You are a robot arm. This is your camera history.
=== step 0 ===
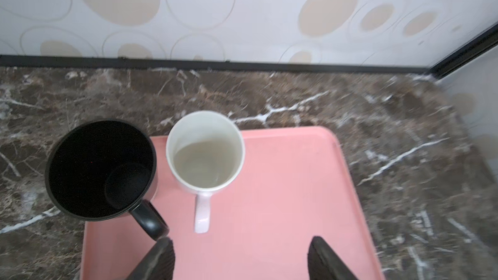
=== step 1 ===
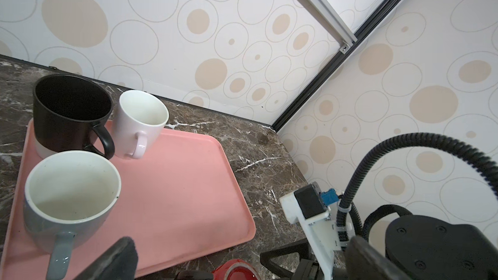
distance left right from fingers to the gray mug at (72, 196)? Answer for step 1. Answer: left by 21.7 cm
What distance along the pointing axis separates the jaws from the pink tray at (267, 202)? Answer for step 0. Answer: 17.1 cm
